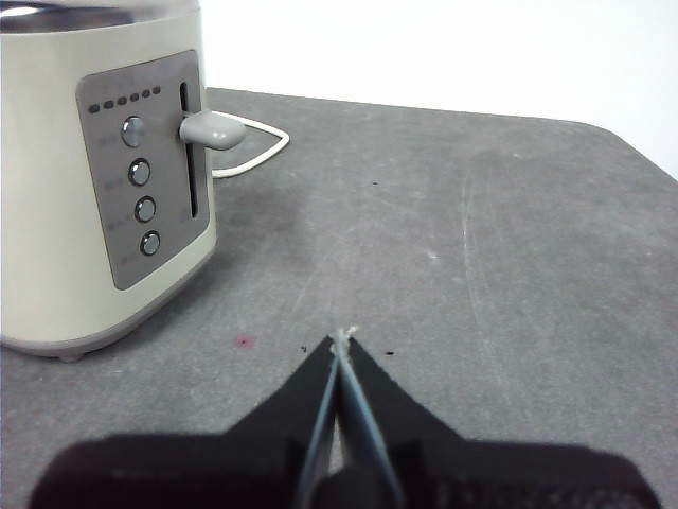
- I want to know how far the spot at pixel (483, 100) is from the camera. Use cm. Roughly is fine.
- 73 cm
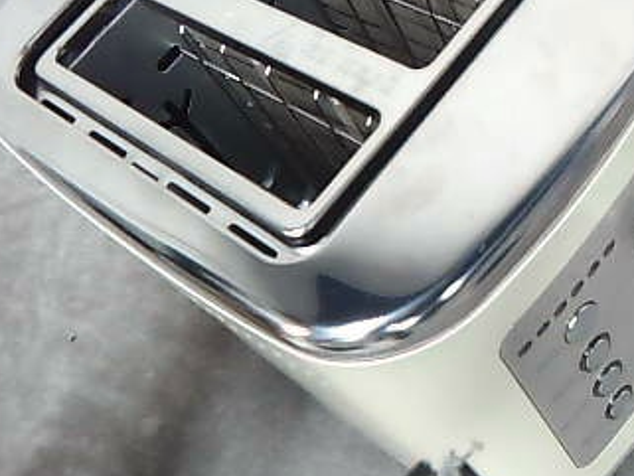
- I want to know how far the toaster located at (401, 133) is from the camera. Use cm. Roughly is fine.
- 25 cm
